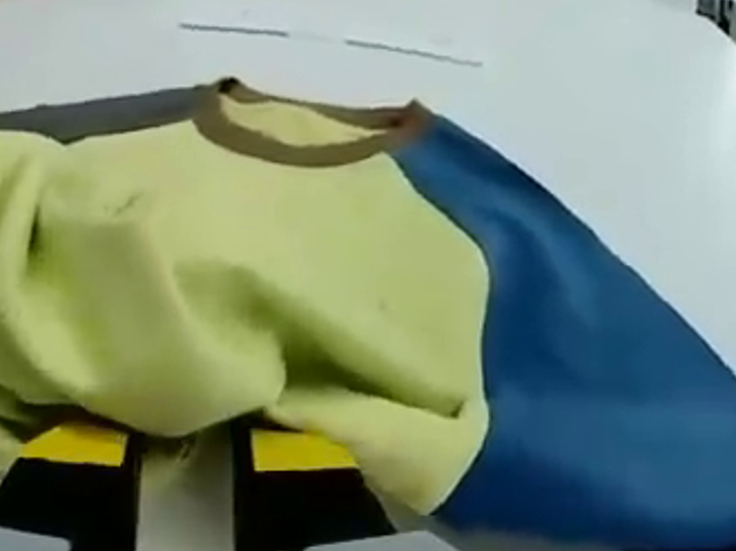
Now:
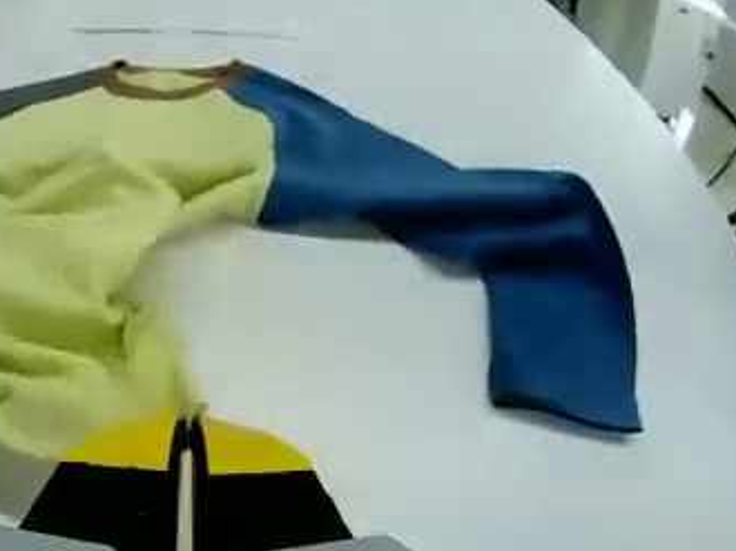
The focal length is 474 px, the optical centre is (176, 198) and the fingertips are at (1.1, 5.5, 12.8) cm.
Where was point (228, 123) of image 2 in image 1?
[404, 234]
